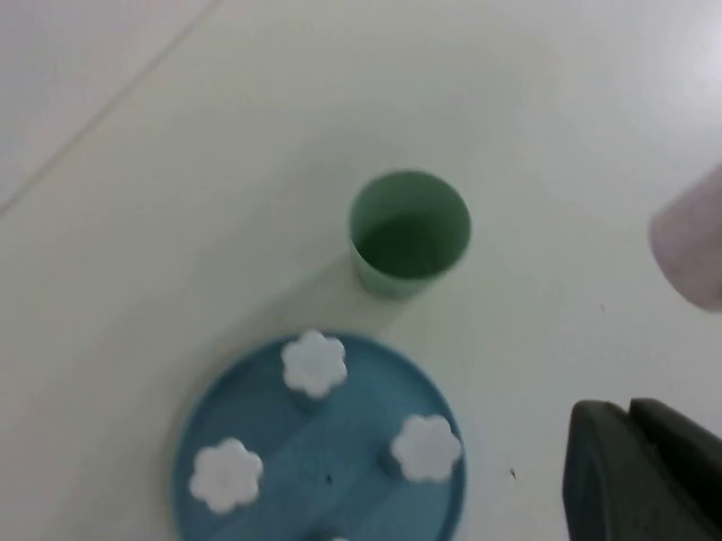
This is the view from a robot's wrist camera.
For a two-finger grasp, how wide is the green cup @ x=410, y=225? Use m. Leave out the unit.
0.080
